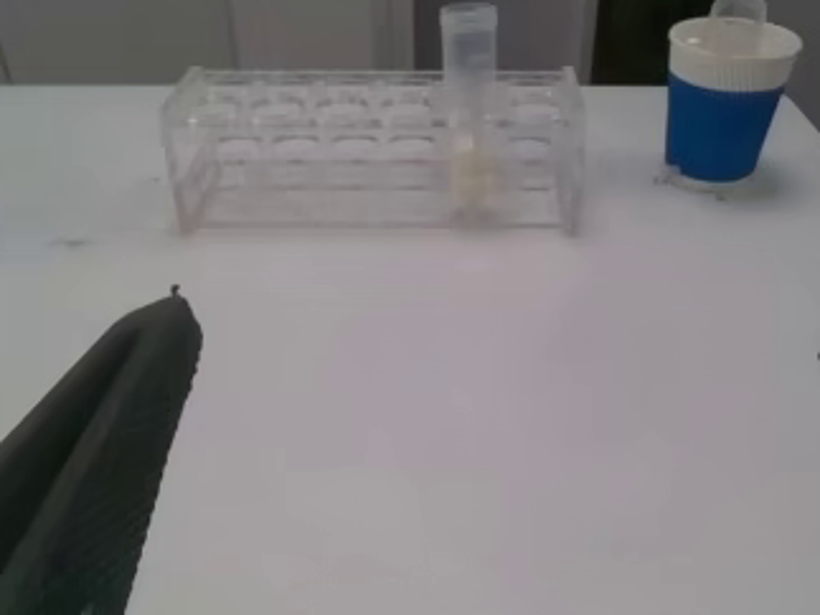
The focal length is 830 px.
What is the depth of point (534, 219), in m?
0.50
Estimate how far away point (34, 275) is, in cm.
46.0
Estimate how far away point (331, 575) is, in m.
0.30
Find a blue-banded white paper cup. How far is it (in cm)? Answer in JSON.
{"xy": [734, 54], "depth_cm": 49.3}
